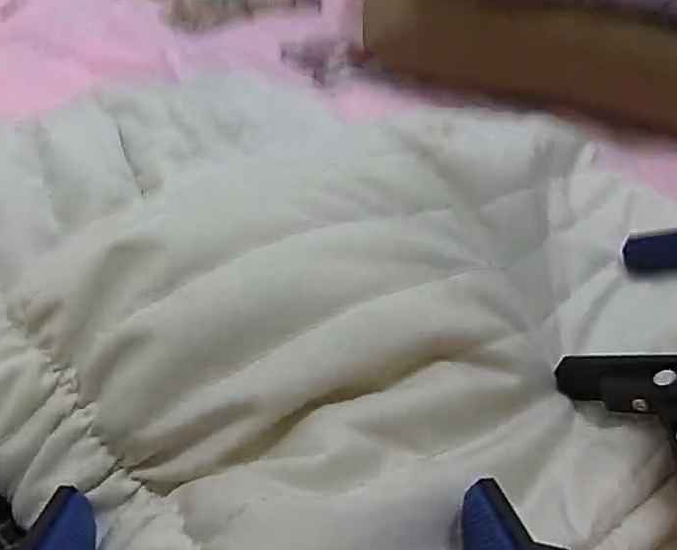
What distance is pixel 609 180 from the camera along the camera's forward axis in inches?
11.79

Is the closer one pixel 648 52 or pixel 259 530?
pixel 259 530

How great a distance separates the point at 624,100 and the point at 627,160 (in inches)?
2.53

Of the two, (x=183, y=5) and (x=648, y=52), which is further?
(x=183, y=5)

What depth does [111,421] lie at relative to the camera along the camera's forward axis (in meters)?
0.121

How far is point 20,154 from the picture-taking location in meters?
0.181

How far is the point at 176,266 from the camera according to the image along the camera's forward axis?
0.141 m

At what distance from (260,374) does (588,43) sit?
1.271 ft

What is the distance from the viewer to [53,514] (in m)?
0.093

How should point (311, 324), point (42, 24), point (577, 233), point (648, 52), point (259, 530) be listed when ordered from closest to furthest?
point (259, 530) < point (311, 324) < point (577, 233) < point (648, 52) < point (42, 24)

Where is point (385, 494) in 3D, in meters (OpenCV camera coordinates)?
(0.010, 0.044, 0.117)

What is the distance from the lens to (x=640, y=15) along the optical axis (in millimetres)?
393

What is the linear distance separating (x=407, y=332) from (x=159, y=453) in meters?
0.063

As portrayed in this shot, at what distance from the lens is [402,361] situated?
142 mm

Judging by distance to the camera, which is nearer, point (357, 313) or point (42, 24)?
point (357, 313)

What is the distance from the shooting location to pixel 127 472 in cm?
11.9

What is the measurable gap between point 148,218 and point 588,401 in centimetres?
14.0

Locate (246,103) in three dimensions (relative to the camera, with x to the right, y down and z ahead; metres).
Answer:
(-0.035, -0.068, 0.231)

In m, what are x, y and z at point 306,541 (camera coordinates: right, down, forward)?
(-0.005, 0.050, 0.106)

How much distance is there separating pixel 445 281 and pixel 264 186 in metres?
0.056

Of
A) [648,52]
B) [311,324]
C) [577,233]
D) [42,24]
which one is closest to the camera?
[311,324]

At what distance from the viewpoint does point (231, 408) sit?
0.406 ft

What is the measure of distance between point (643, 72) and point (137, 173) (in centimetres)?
38.8
